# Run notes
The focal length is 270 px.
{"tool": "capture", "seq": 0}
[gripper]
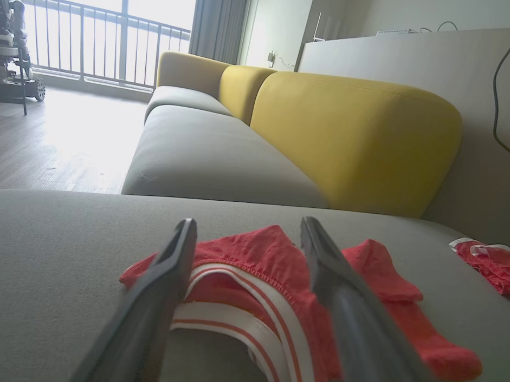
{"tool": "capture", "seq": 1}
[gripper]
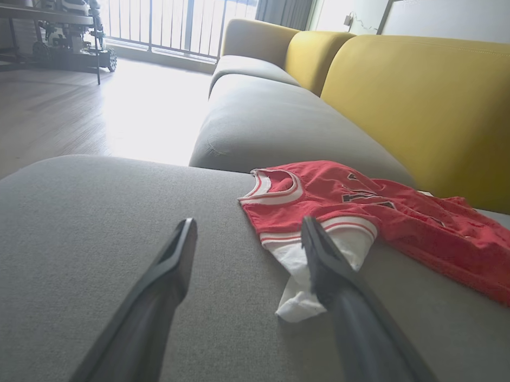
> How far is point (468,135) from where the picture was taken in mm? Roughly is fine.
around 594 mm
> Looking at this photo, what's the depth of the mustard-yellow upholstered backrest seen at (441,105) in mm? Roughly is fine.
around 670 mm
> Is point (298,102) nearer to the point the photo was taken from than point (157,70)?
yes
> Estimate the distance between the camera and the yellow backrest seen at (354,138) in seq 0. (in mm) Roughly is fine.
around 760 mm
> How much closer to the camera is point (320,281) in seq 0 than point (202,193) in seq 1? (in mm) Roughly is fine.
264 mm
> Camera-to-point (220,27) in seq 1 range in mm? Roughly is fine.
around 3014 mm
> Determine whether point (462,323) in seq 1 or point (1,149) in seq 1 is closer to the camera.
point (462,323) in seq 1
